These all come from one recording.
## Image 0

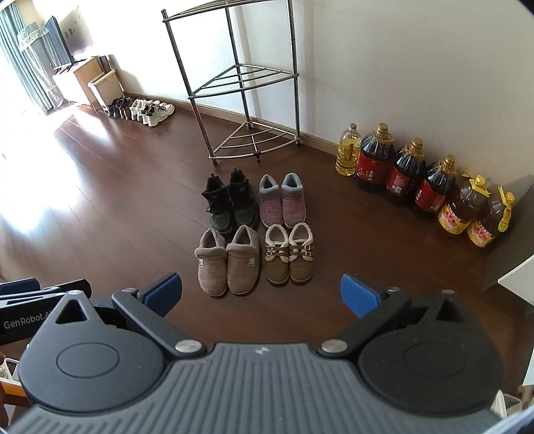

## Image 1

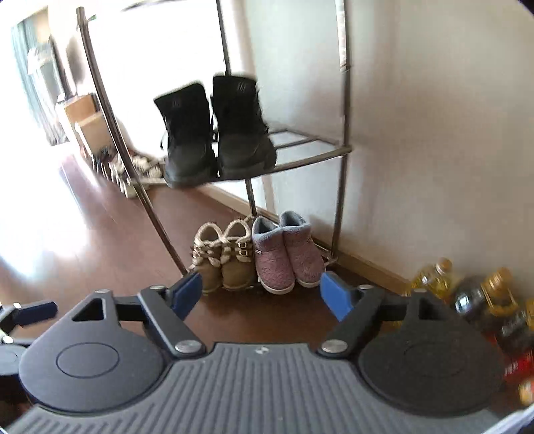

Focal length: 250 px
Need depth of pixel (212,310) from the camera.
754 mm.
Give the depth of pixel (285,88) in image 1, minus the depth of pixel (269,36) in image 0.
-373 mm.
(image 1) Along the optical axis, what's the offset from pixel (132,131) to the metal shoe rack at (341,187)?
-903 mm.
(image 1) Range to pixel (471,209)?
398 mm.
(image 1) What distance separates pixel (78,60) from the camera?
1641 mm.
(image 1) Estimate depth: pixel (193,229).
1052 mm.
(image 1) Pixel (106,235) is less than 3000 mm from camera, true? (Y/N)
Y.
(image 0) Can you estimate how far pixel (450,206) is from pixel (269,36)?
1128 mm.
